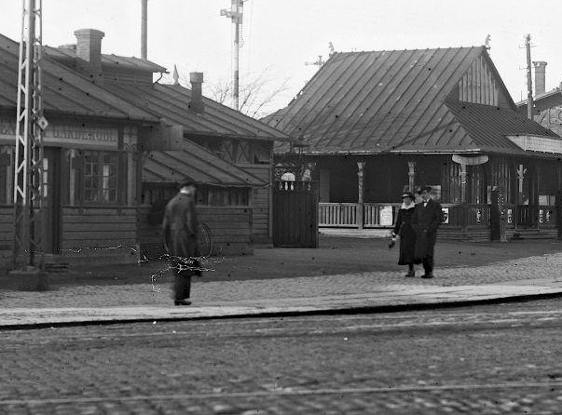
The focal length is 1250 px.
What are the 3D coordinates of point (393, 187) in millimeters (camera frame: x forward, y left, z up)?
(45163, -4069, 723)

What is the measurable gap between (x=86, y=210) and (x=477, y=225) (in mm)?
20584

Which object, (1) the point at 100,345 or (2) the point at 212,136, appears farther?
(2) the point at 212,136

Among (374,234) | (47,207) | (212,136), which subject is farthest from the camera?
(374,234)

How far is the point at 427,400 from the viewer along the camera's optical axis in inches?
352

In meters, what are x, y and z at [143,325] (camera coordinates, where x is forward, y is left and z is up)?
(15.24, 1.65, -1.42)

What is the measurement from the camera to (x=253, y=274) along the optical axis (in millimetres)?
24043

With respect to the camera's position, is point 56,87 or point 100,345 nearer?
point 100,345

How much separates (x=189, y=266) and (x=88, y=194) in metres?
9.24

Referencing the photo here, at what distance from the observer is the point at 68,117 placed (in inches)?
1002

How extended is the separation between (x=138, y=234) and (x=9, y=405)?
62.7 ft

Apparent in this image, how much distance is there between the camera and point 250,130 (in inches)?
1467

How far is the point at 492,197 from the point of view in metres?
44.2

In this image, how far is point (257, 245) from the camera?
3589 centimetres

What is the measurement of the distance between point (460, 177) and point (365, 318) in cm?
2752

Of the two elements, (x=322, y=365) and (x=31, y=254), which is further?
(x=31, y=254)

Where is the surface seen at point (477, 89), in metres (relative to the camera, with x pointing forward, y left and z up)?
(49.45, -7.80, 4.67)

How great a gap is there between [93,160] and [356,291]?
8283mm

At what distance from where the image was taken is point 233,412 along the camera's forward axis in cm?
839

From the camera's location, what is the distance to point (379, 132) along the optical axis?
149ft

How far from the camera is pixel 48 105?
80.6 ft

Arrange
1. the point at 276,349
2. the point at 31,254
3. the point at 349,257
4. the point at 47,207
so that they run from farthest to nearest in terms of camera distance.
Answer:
the point at 349,257 > the point at 47,207 > the point at 31,254 > the point at 276,349

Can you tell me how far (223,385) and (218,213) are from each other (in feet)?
67.2
